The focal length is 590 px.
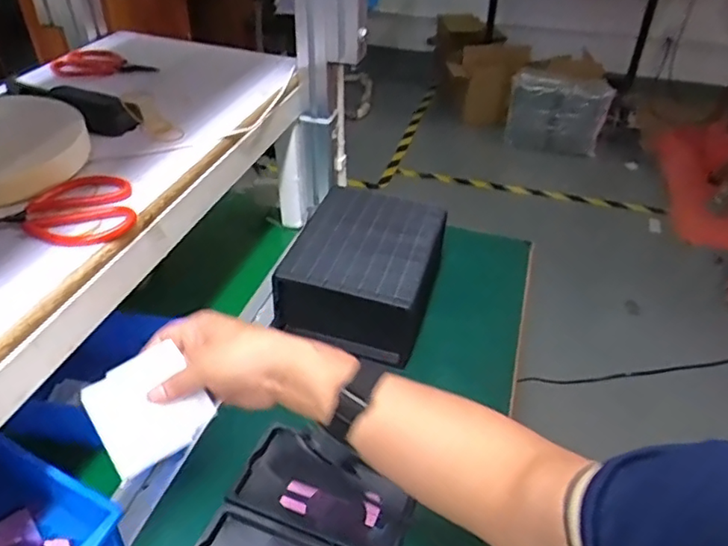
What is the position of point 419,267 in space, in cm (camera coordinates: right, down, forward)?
(6.3, -0.7, 67.0)

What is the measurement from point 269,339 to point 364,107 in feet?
7.746

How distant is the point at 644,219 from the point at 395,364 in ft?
6.362

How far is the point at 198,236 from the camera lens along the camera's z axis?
0.850 metres

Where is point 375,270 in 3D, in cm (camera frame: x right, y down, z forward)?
(1.2, -0.3, 64.7)

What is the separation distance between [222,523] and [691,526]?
0.384 m

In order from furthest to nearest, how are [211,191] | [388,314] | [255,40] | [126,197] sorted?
1. [255,40]
2. [388,314]
3. [211,191]
4. [126,197]

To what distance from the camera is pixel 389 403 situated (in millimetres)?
443

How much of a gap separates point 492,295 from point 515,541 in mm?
393

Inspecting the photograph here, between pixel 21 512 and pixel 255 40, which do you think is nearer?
pixel 21 512

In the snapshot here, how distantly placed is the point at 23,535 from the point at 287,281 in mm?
330

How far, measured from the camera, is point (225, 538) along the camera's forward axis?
0.508m

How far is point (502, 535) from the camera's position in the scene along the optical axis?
42.2cm

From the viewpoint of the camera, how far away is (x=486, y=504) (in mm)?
424

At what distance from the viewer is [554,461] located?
0.427m

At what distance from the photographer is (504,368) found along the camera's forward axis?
0.744m

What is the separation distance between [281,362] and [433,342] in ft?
1.028

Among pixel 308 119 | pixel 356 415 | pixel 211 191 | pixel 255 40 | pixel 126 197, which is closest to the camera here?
pixel 356 415

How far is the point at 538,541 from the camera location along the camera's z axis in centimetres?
39.9

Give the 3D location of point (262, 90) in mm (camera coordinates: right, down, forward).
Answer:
(-121, -217, 699)

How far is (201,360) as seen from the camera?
451 mm

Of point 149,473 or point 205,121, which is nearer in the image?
point 149,473

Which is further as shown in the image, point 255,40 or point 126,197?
point 255,40
